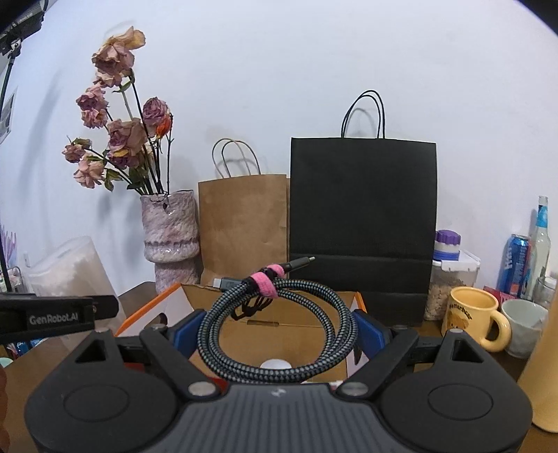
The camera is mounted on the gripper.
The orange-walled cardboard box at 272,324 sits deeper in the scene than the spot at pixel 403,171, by 8 cm.
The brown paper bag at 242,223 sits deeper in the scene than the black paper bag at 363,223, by 10 cm.
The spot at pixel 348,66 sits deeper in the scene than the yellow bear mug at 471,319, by 12 cm.
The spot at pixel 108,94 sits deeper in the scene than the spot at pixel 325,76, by 13 cm.
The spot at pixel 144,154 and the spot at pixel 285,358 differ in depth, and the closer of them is the spot at pixel 285,358.
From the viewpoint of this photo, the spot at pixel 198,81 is 51 cm away.
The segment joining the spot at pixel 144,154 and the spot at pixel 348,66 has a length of 47 cm.
